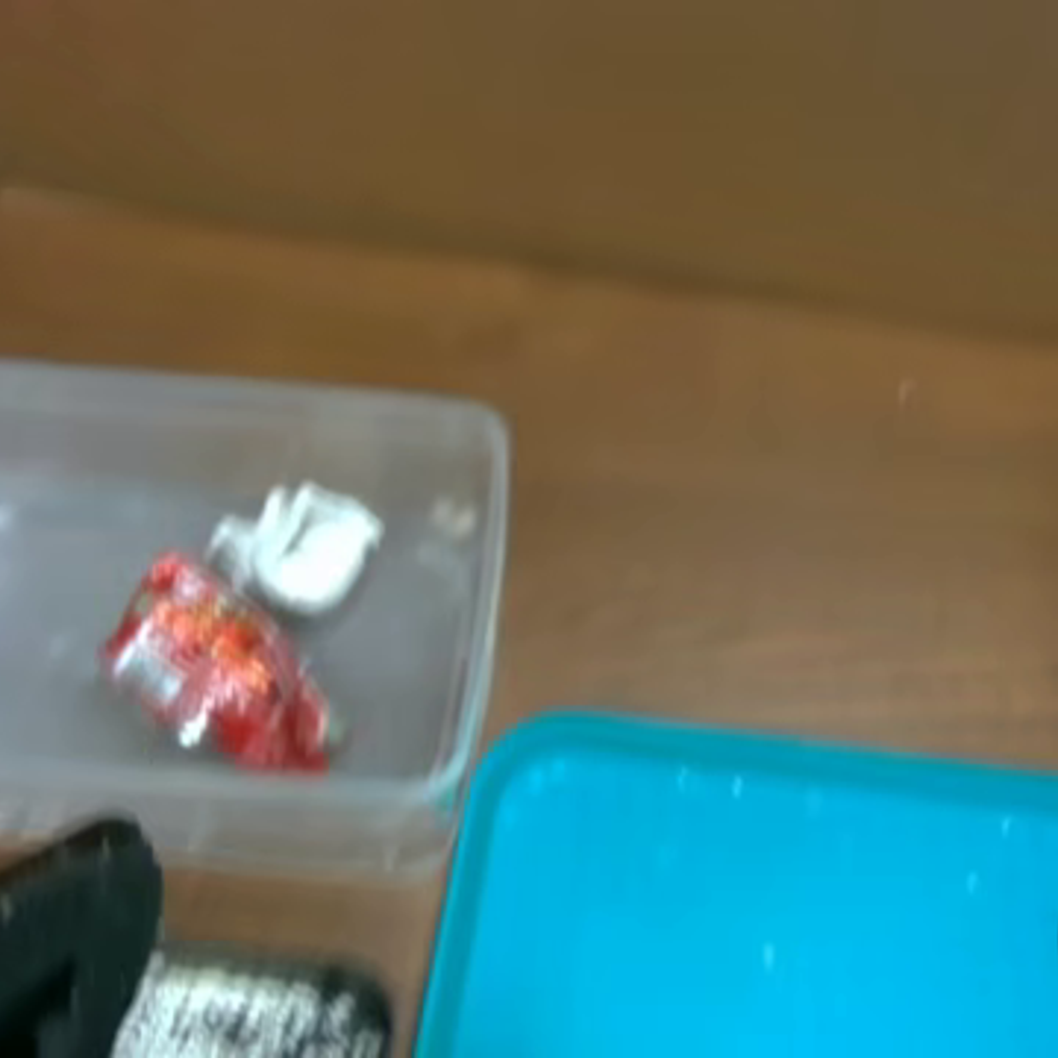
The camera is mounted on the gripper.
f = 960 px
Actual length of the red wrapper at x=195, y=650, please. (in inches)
About 4.7 in, I think.
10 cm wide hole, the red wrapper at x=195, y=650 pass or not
yep
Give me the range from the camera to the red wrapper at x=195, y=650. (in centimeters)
That's 44.9 cm.
